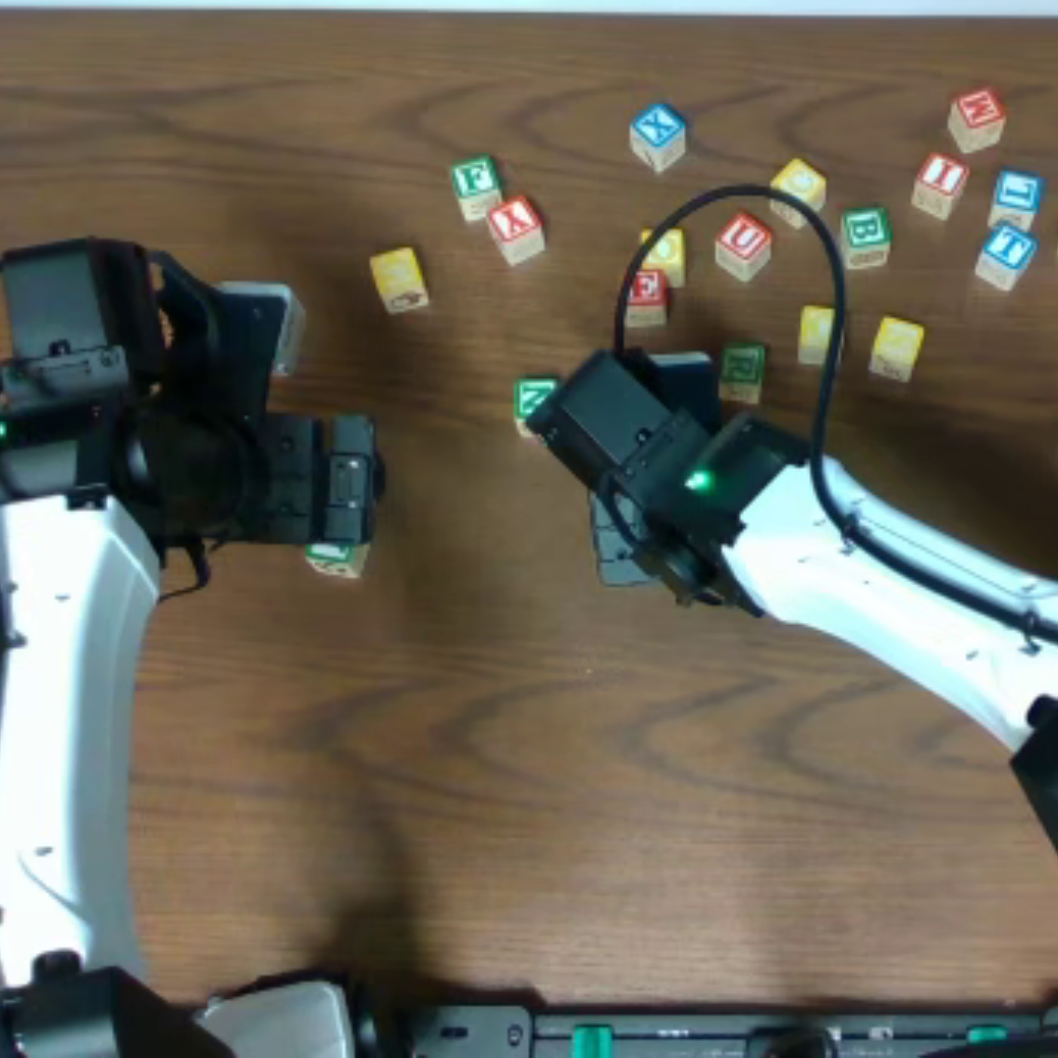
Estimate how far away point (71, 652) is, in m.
0.467
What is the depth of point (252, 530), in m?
0.694
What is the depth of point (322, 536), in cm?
71.1
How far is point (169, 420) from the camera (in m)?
0.568
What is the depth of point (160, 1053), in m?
0.420
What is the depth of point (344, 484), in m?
0.708
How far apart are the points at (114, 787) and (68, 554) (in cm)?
8.2
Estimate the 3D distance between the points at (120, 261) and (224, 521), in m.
0.134
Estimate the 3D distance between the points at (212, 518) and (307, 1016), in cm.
23.5
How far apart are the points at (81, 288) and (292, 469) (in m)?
0.146
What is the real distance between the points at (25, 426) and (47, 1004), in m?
0.223
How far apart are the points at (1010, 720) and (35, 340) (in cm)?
41.7
